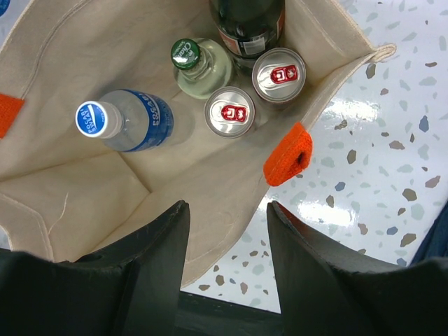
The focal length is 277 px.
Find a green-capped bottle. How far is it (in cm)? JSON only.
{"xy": [197, 63], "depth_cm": 24.2}
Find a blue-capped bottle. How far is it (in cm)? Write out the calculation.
Position in the image: (127, 121)
Opposite edges: (124, 88), (124, 152)
Size in the image = 152 - 88 = 64 px
Real size ≈ 6.0 cm
Depth = focal length × real size / size in the image = 277 × 6.0 / 64 = 26.0 cm
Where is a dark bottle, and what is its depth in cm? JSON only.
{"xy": [249, 21], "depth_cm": 20.4}
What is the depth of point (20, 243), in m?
0.207
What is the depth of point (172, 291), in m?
0.107
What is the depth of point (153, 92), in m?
0.361
